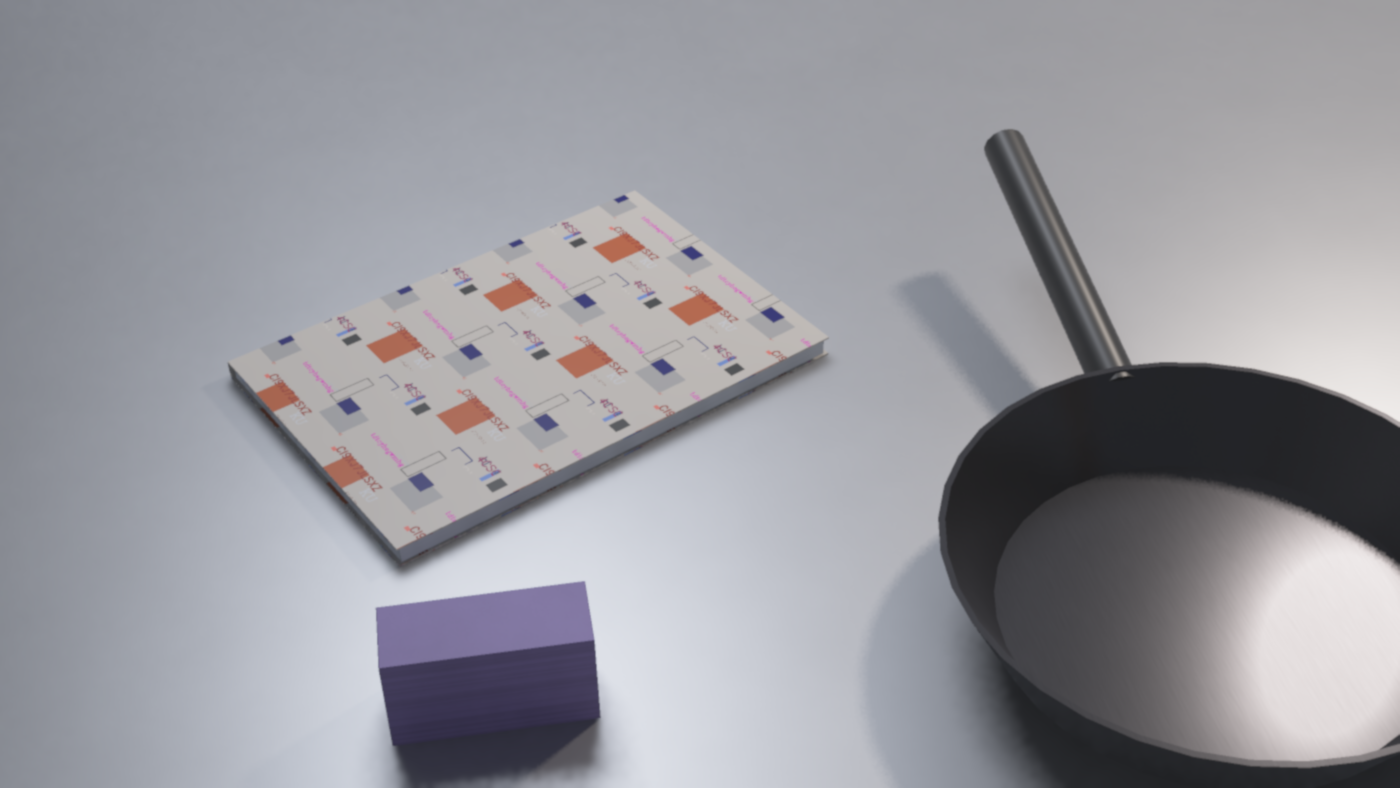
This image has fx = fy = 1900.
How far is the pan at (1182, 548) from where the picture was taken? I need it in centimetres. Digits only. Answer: 84.8
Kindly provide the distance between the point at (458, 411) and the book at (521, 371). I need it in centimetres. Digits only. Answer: 4.1
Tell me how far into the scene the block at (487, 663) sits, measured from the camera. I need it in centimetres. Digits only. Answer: 75.2
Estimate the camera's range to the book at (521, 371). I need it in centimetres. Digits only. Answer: 94.2
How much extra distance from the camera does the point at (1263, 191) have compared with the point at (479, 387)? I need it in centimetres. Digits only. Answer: 14.1
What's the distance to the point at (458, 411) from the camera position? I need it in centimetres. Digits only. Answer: 91.9
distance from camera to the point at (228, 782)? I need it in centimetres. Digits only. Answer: 76.1
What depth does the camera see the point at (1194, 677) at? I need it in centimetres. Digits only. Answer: 78.9
